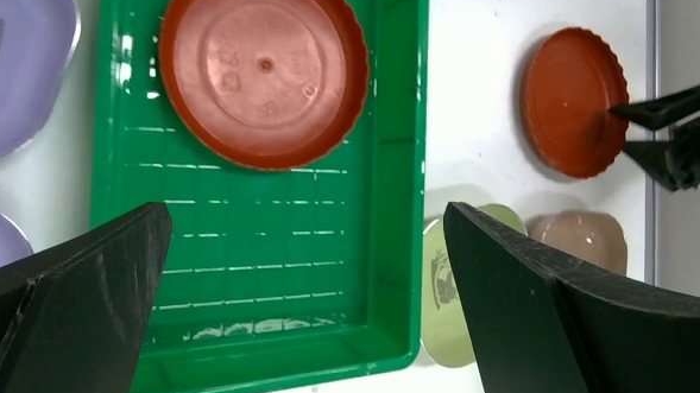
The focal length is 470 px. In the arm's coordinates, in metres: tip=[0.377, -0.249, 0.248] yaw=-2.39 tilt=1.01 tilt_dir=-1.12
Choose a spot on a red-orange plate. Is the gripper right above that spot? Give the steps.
Red-orange plate: at (263, 50)
Spot straight below the gripper: (189, 198)
Offset right in the picture ~ 0.056 m
Offset up in the picture ~ 0.120 m
Picture right, in the arm's axes = (cos(yaw), sin(yaw)) = (cos(-2.39), sin(-2.39)) = (-0.731, -0.683)
Picture up, in the arm's axes = (-sin(yaw), cos(yaw)) = (0.683, -0.731)
Move = offset right * picture right + offset up * picture up = 0.056 * (-0.731, -0.683) + 0.120 * (0.683, -0.731) = (0.041, -0.126) m
Goal = tip + move = (0.377, -0.249) + (0.041, -0.126) = (0.418, -0.375) m
Distance to move = sqrt(0.041**2 + (-0.126)**2) = 0.133 m
Lined up (within 0.02 m)? 0.133 >= 0.02, so no
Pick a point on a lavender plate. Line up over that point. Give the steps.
Lavender plate: at (8, 17)
Spot straight below the gripper: (189, 198)
Offset right in the picture ~ -0.122 m
Offset up in the picture ~ 0.123 m
Picture right, in the arm's axes = (cos(yaw), sin(yaw)) = (cos(-2.39), sin(-2.39)) = (-0.731, -0.683)
Picture up, in the arm's axes = (-sin(yaw), cos(yaw)) = (0.683, -0.731)
Move = offset right * picture right + offset up * picture up = -0.122 * (-0.731, -0.683) + 0.123 * (0.683, -0.731) = (0.173, -0.007) m
Goal = tip + move = (0.377, -0.249) + (0.173, -0.007) = (0.550, -0.256) m
Distance to move = sqrt(0.173**2 + (-0.007)**2) = 0.173 m
Already lined up (within 0.02 m)? 0.173 >= 0.02, so no
